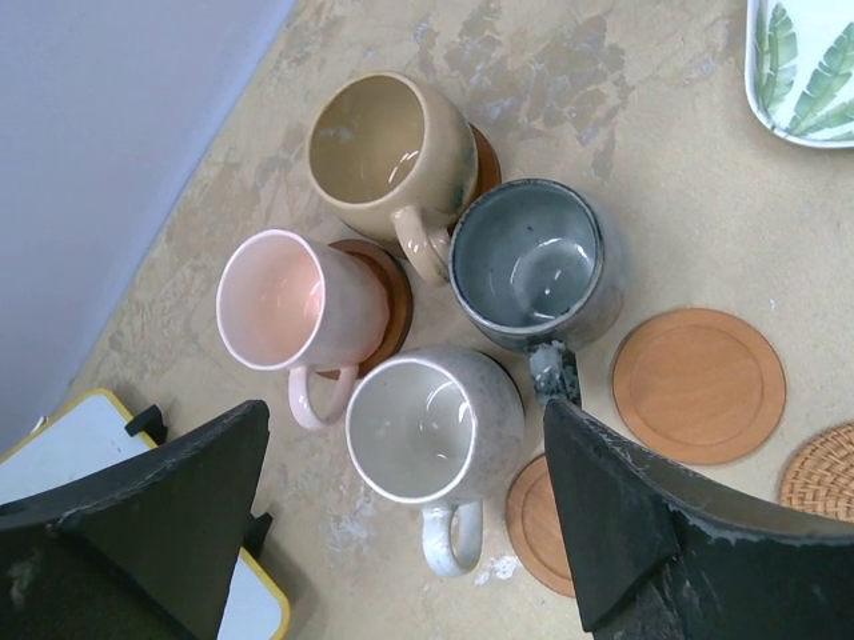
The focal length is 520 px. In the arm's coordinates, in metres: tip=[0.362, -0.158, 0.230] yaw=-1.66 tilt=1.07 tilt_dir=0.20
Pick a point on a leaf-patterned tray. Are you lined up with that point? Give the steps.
Leaf-patterned tray: at (798, 56)
Going straight down, the gripper lands at: (564, 411)
Offset right in the picture ≈ 0.143 m
Offset up in the picture ≈ 0.201 m
Picture right, in the arm's axes = (cos(yaw), sin(yaw)) = (cos(-1.66), sin(-1.66)) = (-0.089, -0.996)
Picture up, in the arm's axes = (-sin(yaw), cos(yaw)) = (0.996, -0.089)
Move = offset right × picture right + offset up × picture up = 0.143 × (-0.089, -0.996) + 0.201 × (0.996, -0.089) = (0.187, -0.160) m
Goal = tip + move = (0.362, -0.158) + (0.187, -0.160) = (0.549, -0.318) m
Length of the move = √(0.187² + (-0.160)²) = 0.246 m
Lined up (within 0.02 m)? 0.246 ≥ 0.02, so no
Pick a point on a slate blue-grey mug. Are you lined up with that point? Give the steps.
Slate blue-grey mug: at (538, 259)
Going straight down, the gripper lands at: (564, 411)
Offset right in the picture ≈ -0.009 m
Offset up in the picture ≈ 0.097 m
Picture right, in the arm's axes = (cos(yaw), sin(yaw)) = (cos(-1.66), sin(-1.66)) = (-0.089, -0.996)
Picture up, in the arm's axes = (-sin(yaw), cos(yaw)) = (0.996, -0.089)
Move = offset right × picture right + offset up × picture up = -0.009 × (-0.089, -0.996) + 0.097 × (0.996, -0.089) = (0.097, 0.000) m
Goal = tip + move = (0.362, -0.158) + (0.097, 0.000) = (0.459, -0.158) m
Length of the move = √(0.097² + 0.000²) = 0.097 m
Lined up (within 0.02 m)? 0.097 ≥ 0.02, so no
